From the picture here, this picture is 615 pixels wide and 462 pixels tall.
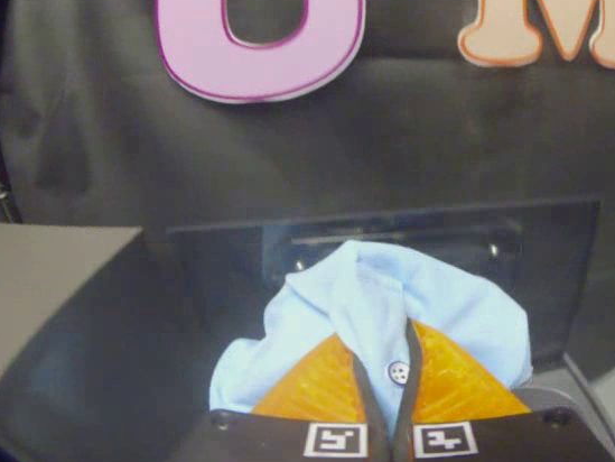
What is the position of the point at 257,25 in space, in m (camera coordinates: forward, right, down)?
(0.352, -0.072, -0.258)

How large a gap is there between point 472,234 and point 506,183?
9.37 inches

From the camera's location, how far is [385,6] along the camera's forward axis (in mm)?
321

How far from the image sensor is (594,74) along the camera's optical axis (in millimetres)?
320

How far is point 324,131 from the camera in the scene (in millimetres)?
412

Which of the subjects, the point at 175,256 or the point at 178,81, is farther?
the point at 178,81

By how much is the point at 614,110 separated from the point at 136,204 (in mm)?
696

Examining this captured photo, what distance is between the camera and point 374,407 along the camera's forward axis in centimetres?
8.6

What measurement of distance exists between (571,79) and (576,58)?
3.2 cm

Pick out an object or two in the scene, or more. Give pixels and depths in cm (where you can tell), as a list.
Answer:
- black cloth wall (390, 141): 40.9 cm
- light blue shirt (374, 298)
- dark glossy panel (546, 251): 24.4 cm

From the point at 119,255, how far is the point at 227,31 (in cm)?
29.9

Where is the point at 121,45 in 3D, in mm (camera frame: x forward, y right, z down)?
(377, -264, -254)

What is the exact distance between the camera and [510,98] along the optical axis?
1.177 feet

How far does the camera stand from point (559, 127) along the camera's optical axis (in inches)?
14.50

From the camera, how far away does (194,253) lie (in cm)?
27.6

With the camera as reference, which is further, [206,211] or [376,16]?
[206,211]

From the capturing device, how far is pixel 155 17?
35.6 cm

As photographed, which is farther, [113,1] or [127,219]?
[127,219]
